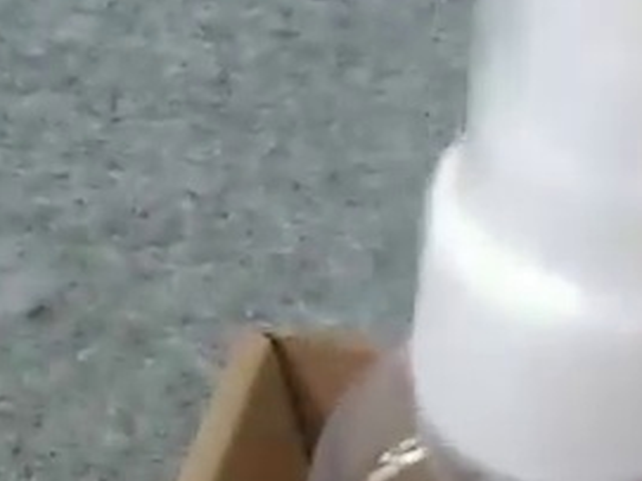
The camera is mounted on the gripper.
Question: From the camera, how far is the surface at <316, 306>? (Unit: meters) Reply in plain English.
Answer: Measured from the camera, the surface at <316, 306> is 0.239 meters away.

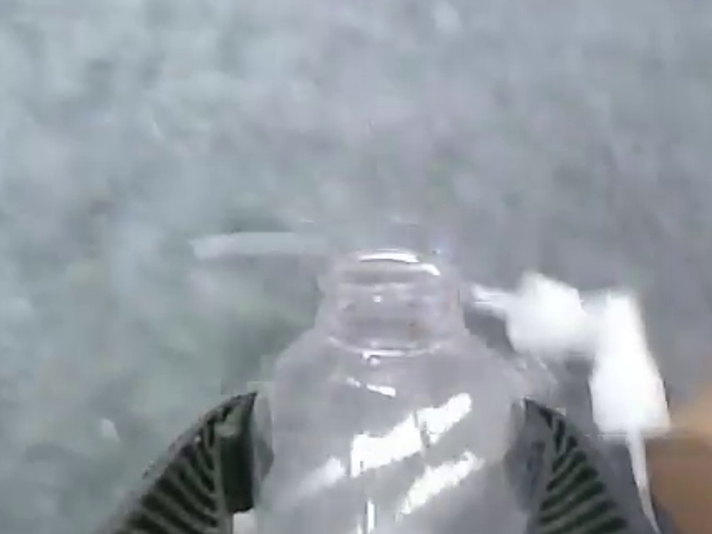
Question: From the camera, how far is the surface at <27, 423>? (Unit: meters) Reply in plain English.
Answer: Measured from the camera, the surface at <27, 423> is 0.231 meters away.

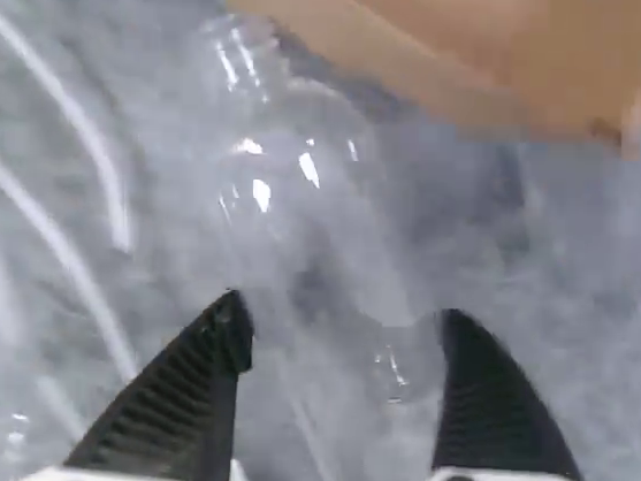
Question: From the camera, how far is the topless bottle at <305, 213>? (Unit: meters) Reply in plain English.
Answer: Measured from the camera, the topless bottle at <305, 213> is 0.137 meters away.

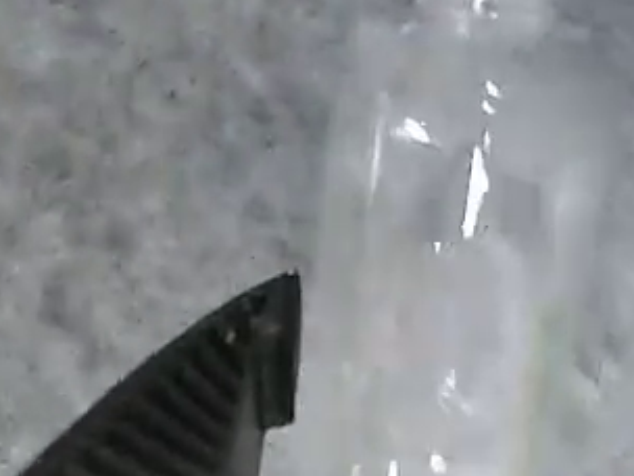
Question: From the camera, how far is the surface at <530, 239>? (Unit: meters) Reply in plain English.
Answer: Measured from the camera, the surface at <530, 239> is 0.173 meters away.

